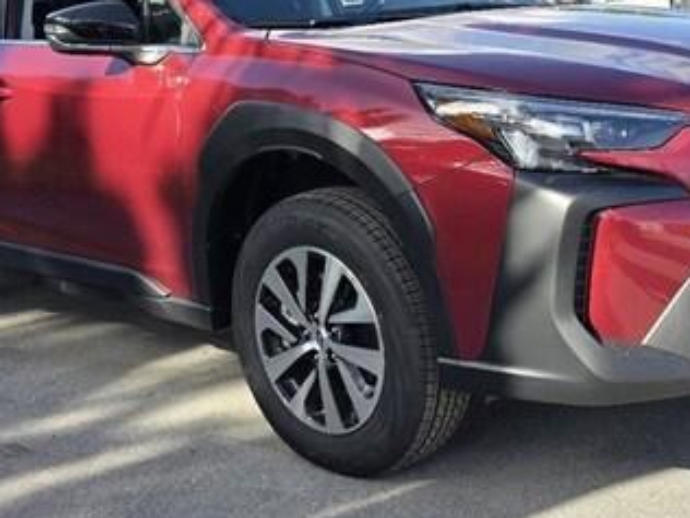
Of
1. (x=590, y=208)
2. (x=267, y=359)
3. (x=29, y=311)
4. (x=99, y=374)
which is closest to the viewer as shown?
(x=590, y=208)

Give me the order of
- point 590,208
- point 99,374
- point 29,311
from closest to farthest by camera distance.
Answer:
point 590,208, point 99,374, point 29,311

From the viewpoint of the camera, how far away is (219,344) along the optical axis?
4.67 meters

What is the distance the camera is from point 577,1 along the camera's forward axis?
15.6 feet

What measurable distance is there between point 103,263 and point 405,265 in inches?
54.1

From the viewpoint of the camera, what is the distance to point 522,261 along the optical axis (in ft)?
10.6

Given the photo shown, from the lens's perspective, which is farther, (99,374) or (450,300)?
(99,374)

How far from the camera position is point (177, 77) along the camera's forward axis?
401cm

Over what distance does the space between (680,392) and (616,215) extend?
466 mm

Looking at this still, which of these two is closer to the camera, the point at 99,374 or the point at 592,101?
the point at 592,101

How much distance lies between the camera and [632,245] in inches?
124

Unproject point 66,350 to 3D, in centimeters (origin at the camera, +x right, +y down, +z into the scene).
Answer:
(-113, 37, 530)

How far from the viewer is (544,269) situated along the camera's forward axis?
319cm

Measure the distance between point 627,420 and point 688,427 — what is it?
19cm

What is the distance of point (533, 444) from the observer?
158 inches

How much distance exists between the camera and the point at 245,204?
4.03 meters

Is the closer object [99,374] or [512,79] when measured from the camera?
[512,79]

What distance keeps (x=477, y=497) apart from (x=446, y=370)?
439mm

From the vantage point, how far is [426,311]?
135 inches

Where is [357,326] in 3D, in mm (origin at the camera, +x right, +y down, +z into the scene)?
(33, 187, 3644)

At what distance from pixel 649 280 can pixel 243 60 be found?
1.40m

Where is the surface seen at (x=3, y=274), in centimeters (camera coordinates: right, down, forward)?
(-130, 6, 495)

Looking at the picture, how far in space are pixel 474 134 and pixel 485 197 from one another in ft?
0.54
